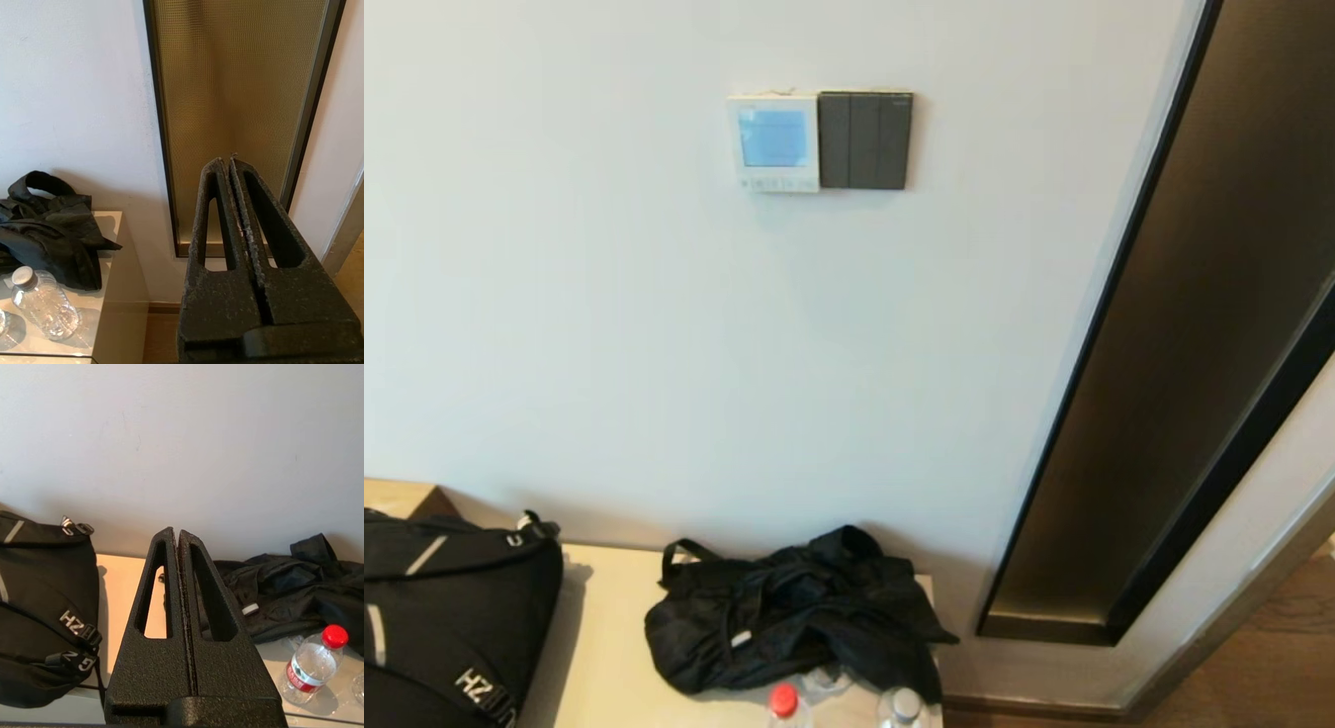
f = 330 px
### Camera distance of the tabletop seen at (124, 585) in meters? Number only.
0.758

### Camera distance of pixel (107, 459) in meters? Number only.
0.638

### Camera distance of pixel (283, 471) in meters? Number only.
0.635

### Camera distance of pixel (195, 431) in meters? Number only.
0.590

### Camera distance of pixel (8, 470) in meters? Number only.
0.667

